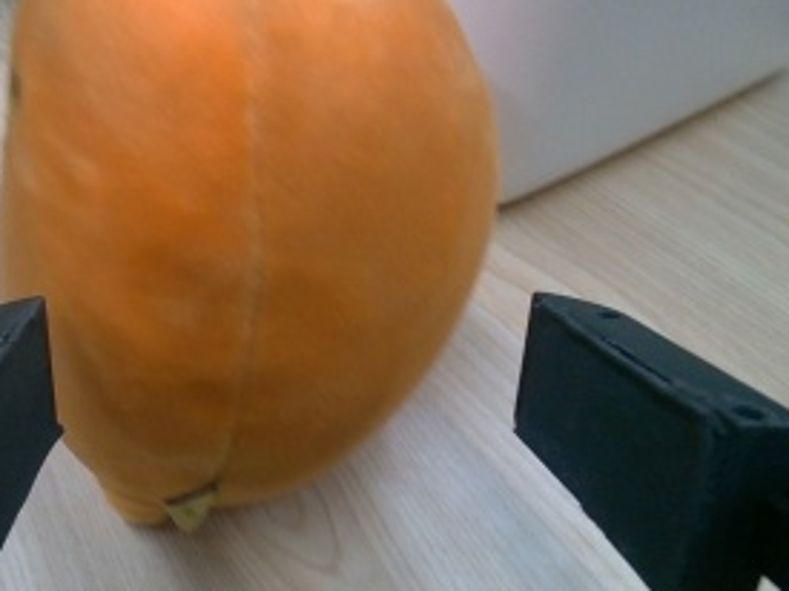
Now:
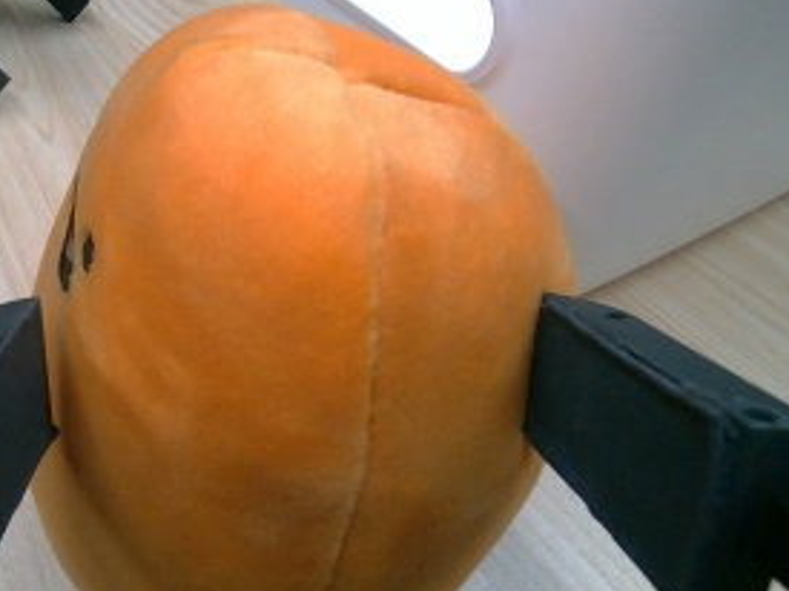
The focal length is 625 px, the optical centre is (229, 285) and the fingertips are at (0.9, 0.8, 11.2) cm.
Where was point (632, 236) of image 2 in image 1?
[588, 125]
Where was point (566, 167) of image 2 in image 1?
[508, 56]
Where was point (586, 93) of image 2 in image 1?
out of view
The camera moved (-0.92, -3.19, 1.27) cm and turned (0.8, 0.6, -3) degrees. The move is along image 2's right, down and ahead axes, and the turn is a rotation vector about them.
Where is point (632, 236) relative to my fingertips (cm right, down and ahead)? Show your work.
In image 1: (588, 125)
Lens distortion: small
Without the rotation = (588, 125) rotated by (-0.8, -0.6, 3) degrees = (586, 154)
Parallax in y = 154 - 236 = -82 px
Pixels from centre = 154 - 285 = -131 px
Depth = (focal length * move down - pixels from centre * move ahead) / parallax = (625 * (-3.19) - (-131) * 1.27) / (-82) = (-1993.75 - (-166.37)) / (-82) = -1827.38 / (-82) = 22.3 cm
Right of the camera ≈ 14.6 cm
Down from the camera ≈ -1.8 cm
Offset = (right, down, depth) - fingertips = (14.6, -1.8, 22.3) - (0.9, 0.8, 11.2) = (13.7, -2.6, 11.1) cm
Between the fingers? no
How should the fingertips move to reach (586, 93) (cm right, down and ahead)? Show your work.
In image 1: out of view, so can't triangulate
Depth ≈ 17.1 cm
Right of the camera = (x - centre x) * depth / focal length = (586 - 229) * 17.1 / 625 = 9.8 cm
Down from the camera = (y - centre y) * depth / focal length = (93 - 285) * 17.1 / 625 = -5.3 cm
Offset = (right, down, depth) - fingertips = (9.8, -5.3, 17.1) - (0.9, 0.8, 11.2) = (8.9, -6.1, 5.9) cm
Between the fingers? no
